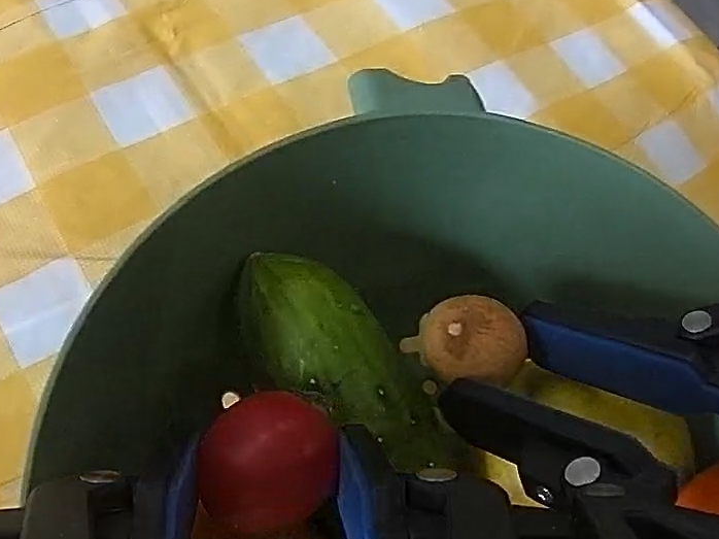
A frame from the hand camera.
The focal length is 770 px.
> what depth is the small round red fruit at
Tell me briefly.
14.2 cm or so.
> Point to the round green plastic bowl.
(x=436, y=193)
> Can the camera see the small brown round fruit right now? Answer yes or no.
yes
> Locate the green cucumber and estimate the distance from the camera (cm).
(x=322, y=358), 18.0 cm
